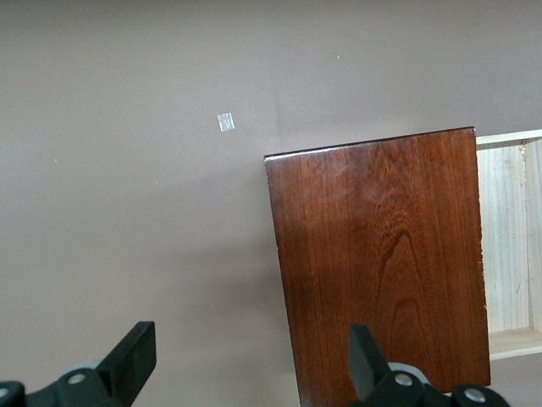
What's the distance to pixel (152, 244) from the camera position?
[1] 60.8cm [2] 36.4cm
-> 1
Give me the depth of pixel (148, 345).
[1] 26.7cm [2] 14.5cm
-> 2
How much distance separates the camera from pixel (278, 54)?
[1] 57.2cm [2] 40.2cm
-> 1
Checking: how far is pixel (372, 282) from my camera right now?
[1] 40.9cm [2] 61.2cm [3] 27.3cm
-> 1
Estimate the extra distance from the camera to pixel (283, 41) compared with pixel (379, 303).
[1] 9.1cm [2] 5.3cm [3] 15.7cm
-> 3
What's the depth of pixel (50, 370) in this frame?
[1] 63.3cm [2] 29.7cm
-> 1
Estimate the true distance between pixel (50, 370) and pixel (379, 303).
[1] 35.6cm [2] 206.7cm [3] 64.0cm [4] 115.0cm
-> 3
